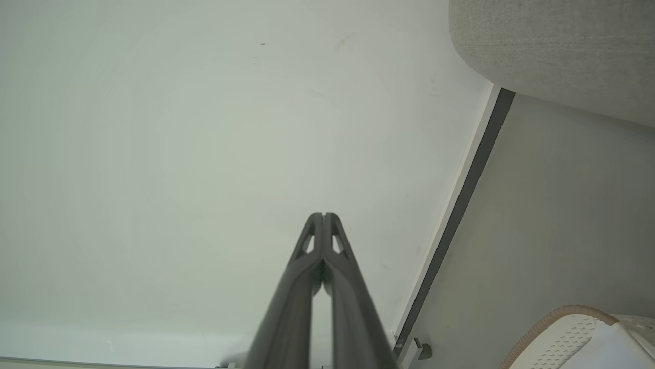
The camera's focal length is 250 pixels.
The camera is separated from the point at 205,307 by 0.91 meters.
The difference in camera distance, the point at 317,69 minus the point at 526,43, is 0.34 meters.
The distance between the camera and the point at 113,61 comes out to 0.50 meters.
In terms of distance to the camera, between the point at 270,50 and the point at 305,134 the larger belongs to the point at 305,134.
